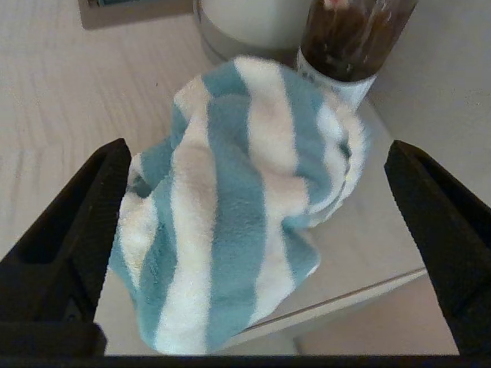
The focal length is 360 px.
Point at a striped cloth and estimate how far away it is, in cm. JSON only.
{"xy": [248, 175], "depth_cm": 20.4}
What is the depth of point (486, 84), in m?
0.243
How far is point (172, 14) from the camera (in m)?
0.409
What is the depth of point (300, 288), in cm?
27.1
